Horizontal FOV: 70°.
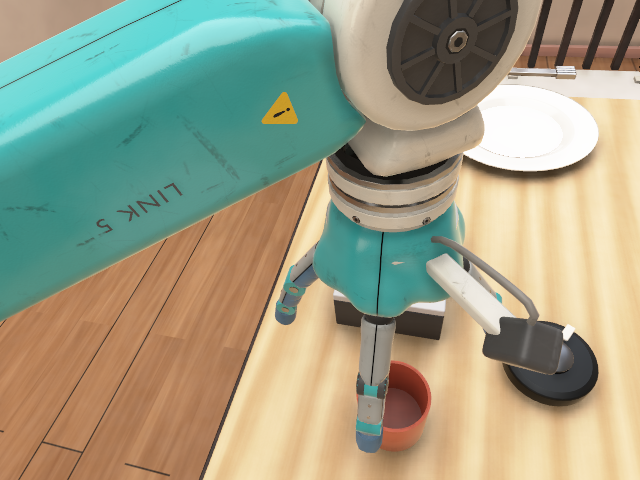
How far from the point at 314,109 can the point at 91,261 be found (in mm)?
87

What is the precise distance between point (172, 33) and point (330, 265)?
5.26 inches

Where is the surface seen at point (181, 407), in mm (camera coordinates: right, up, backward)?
(-387, -467, -1281)

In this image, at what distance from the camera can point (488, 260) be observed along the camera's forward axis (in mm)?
588

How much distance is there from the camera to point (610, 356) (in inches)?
19.20

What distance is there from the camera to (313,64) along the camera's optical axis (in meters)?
0.13

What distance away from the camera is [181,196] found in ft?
0.47

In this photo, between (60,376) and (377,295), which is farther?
(60,376)

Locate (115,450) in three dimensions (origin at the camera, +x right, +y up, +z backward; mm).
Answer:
(-543, -559, -1218)

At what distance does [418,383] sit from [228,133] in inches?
14.57

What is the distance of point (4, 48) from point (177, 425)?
160.2 centimetres

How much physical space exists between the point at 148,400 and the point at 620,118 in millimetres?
1302

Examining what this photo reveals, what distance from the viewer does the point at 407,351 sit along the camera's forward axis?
1.685ft

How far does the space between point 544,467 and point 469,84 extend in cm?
41.2

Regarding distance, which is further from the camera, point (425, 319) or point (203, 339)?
point (203, 339)

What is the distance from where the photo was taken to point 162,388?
1.32 meters

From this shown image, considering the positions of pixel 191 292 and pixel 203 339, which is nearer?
pixel 203 339

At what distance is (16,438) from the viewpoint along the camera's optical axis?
1.27m

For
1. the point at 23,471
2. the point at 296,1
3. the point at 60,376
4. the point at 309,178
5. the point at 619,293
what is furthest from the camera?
the point at 309,178

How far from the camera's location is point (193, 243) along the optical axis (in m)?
1.70

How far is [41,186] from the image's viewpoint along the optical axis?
0.12m

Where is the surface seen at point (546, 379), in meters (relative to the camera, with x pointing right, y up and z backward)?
(0.224, -0.138, -0.454)

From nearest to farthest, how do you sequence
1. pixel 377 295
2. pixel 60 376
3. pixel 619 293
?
pixel 377 295, pixel 619 293, pixel 60 376
